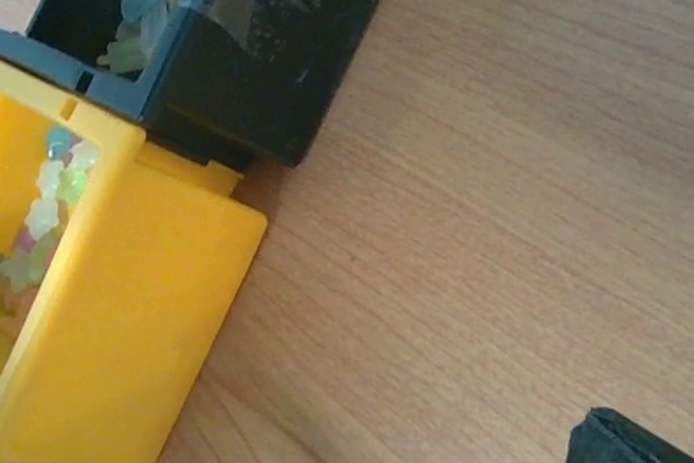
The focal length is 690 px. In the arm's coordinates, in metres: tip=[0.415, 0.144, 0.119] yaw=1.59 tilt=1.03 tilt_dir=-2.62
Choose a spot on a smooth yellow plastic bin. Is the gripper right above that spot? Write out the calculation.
Smooth yellow plastic bin: pixel (120, 304)
Going straight down, the gripper lands at: (530, 461)
Error right in the picture ≈ -0.100 m
Error up in the picture ≈ 0.045 m
Picture right, in the arm's axes = (cos(yaw), sin(yaw)) = (cos(1.59), sin(1.59)) = (-0.019, 1.000)
Picture up, in the arm's axes = (-sin(yaw), cos(yaw)) = (-1.000, -0.019)
Move = error right × picture right + error up × picture up = -0.100 × (-0.019, 1.000) + 0.045 × (-1.000, -0.019) = (-0.043, -0.101) m
Target = tip + move = (0.415, 0.144) + (-0.043, -0.101) = (0.372, 0.043) m
Length of the move = √((-0.043)² + (-0.101)²) = 0.110 m
Lined up (within 0.02 m)? 0.110 ≥ 0.02, so no
